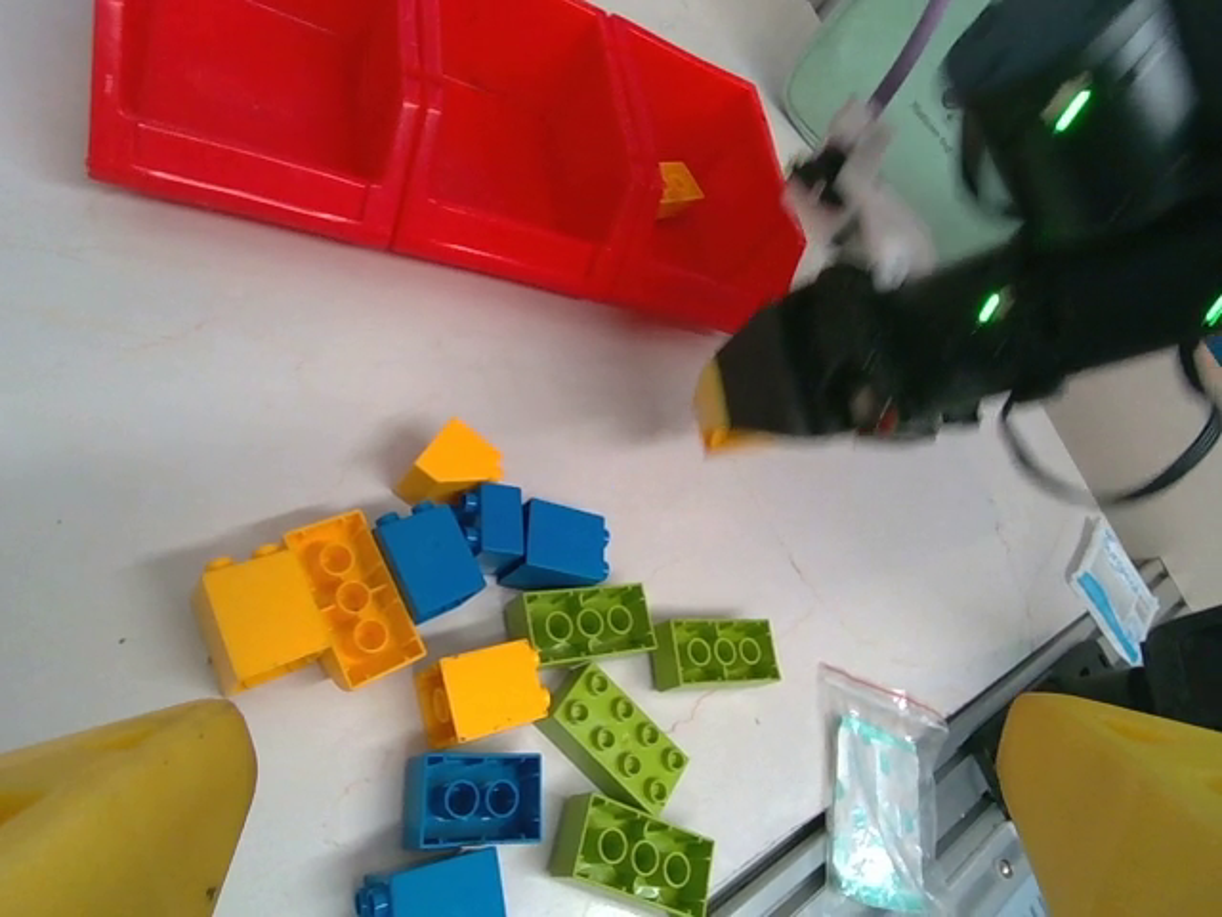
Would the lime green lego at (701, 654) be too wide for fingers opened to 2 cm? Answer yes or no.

yes

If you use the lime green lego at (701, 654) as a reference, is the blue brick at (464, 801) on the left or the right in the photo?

left

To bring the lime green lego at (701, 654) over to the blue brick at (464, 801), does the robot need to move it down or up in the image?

down

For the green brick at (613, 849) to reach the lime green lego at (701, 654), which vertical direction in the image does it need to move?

up

